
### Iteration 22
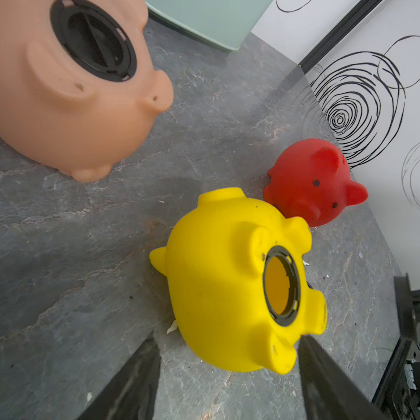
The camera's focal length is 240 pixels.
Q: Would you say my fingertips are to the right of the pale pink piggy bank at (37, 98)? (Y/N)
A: Y.
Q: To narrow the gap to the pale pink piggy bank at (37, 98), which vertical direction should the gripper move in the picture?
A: up
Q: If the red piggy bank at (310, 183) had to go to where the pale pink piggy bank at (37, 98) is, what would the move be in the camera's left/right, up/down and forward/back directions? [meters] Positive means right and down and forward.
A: [-0.187, -0.019, -0.172]

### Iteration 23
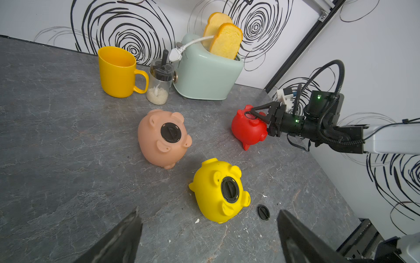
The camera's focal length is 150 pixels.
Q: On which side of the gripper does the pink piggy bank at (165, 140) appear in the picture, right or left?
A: left
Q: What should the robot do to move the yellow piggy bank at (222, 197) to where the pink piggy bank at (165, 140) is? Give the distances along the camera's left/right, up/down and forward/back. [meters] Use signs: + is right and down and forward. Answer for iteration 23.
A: [-0.110, -0.095, 0.020]
